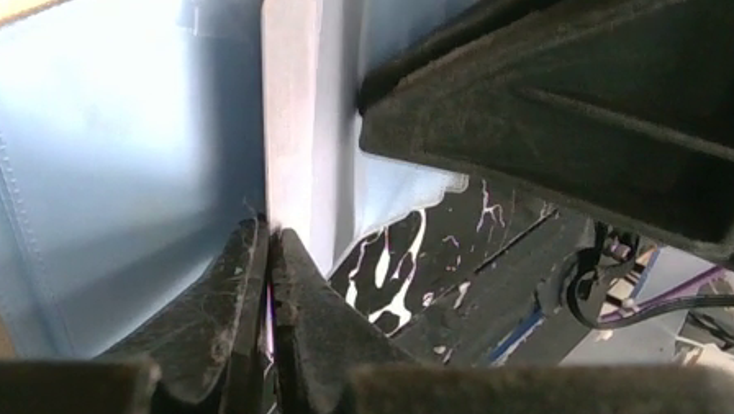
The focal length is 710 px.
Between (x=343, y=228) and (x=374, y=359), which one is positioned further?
(x=343, y=228)

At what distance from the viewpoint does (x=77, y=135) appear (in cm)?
11.4

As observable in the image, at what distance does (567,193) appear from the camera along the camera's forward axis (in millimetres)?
163

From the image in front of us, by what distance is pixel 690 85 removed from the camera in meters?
0.147

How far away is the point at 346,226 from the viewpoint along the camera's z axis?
0.187m

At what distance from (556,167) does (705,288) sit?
40.3 centimetres

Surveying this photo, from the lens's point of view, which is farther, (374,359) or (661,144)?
(661,144)

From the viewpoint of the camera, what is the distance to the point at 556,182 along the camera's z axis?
16.4 cm

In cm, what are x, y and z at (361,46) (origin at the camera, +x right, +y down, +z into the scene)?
(-0.2, -3.7, 16.0)

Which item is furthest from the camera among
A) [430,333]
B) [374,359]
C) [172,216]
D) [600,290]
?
[600,290]

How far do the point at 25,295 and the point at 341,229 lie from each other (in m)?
0.086

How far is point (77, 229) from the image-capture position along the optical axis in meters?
0.121

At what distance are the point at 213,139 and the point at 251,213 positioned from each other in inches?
0.95

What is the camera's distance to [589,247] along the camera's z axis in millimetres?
401

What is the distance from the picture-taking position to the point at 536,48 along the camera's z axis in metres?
0.143

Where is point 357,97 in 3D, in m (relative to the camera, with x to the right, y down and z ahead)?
(-0.002, -0.026, 0.166)

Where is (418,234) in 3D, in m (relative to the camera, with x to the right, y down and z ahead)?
(0.016, 0.009, 0.244)

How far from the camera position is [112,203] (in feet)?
0.411

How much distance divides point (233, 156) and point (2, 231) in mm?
50

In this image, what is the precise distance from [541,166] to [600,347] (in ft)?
1.273

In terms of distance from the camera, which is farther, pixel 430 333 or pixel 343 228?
pixel 430 333

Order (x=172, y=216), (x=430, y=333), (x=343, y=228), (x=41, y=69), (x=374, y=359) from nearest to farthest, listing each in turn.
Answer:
(x=374, y=359)
(x=41, y=69)
(x=172, y=216)
(x=343, y=228)
(x=430, y=333)

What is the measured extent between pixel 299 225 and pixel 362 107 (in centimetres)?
3.1
